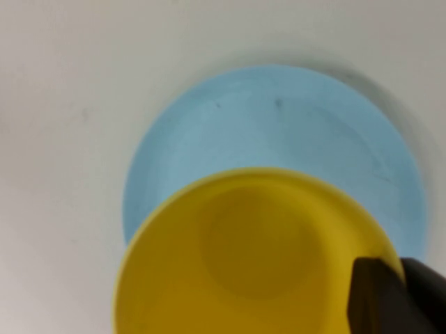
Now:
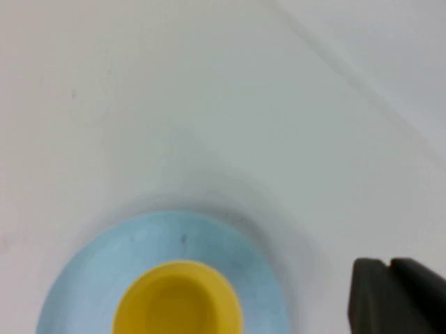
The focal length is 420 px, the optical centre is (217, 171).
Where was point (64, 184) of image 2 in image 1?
[125, 52]
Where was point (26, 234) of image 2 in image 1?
[92, 109]
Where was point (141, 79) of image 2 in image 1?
out of view
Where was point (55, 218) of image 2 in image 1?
[119, 89]
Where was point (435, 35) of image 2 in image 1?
out of view
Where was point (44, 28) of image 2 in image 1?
out of view
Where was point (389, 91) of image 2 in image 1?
out of view
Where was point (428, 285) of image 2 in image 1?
on the gripper
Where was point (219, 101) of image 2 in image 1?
out of view
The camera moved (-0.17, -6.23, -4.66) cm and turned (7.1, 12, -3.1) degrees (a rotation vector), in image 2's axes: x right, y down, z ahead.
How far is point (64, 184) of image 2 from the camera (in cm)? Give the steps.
In image 1: (125, 52)
Lens distortion: small
With the camera's turn undone = (125, 52) rotated by (-7.1, -12, 3.1) degrees = (37, 93)
Parallax in y = 93 - 184 = -91 px
Pixels from centre = 93 - 171 = -78 px
Depth = (focal length * move down - pixels from centre * move ahead) / parallax = (420 * (-6.23) - (-78) * (-4.66)) / (-91) = (-2616.6 - 363.48) / (-91) = -2980.08 / (-91) = 32.7 cm
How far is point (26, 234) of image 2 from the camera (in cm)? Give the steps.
In image 1: (92, 109)
Lens distortion: small
With the camera's turn undone = (92, 109) rotated by (-7.1, -12, 3.1) degrees = (-7, 149)
Parallax in y = 149 - 234 = -85 px
Pixels from centre = 149 - 171 = -22 px
Depth = (focal length * move down - pixels from centre * move ahead) / parallax = (420 * (-6.23) - (-22) * (-4.66)) / (-85) = (-2616.6 - 102.52) / (-85) = -2719.12 / (-85) = 32.0 cm
